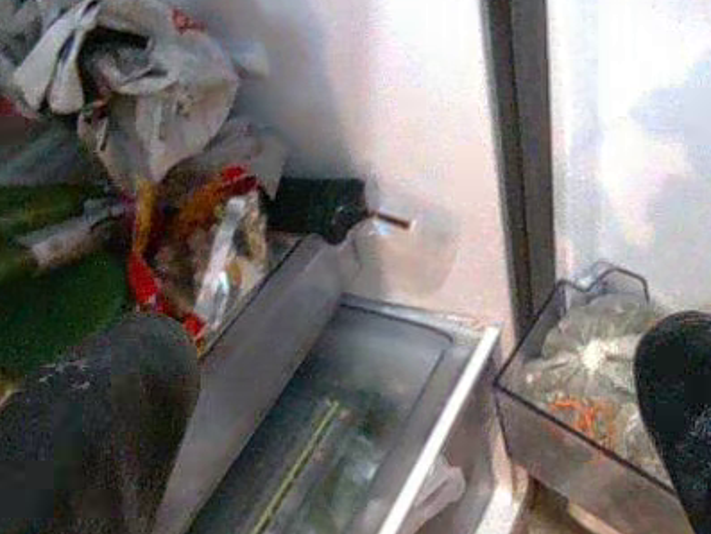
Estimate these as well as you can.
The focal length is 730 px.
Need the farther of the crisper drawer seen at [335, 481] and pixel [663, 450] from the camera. The crisper drawer seen at [335, 481]
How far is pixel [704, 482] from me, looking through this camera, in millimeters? 82mm
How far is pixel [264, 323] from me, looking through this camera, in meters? 0.526m
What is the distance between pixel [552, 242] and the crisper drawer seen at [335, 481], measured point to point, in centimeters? 24.0cm
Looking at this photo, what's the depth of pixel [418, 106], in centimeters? 45.8cm
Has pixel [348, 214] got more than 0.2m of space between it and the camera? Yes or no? Yes
